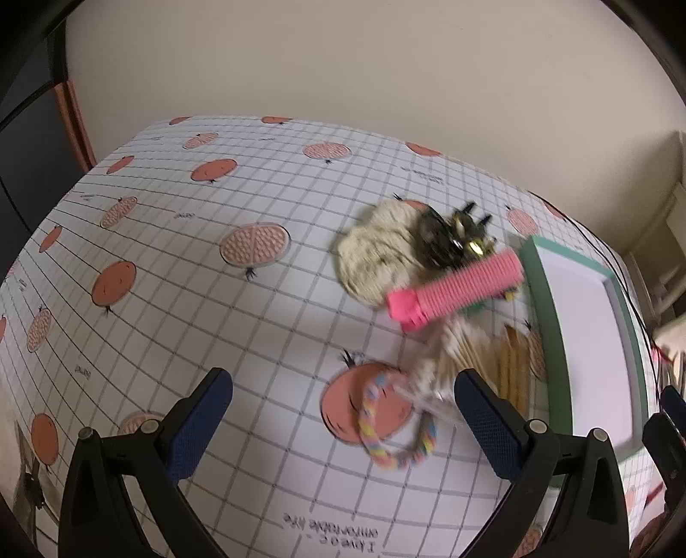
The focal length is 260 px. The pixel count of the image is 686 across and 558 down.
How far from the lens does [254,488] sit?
13.8 centimetres

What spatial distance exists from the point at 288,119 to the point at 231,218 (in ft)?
1.007

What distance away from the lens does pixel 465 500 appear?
139mm

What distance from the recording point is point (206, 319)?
0.666 ft

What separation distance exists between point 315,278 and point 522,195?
16.29 inches

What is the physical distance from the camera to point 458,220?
229mm

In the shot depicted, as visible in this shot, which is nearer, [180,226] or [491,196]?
[180,226]

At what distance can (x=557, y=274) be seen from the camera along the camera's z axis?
10.62 inches

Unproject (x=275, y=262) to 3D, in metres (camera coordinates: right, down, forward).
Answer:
(-0.062, -0.031, 0.241)

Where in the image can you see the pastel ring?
(396, 423)

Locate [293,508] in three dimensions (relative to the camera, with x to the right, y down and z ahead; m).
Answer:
(-0.033, 0.145, 0.133)

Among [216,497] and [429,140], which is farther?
[429,140]

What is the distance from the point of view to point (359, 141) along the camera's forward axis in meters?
0.393

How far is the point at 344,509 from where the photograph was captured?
13.6 cm

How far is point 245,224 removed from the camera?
265 millimetres

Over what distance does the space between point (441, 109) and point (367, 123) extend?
156 millimetres

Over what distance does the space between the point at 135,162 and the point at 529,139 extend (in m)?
0.783

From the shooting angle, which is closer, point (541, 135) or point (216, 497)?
point (216, 497)
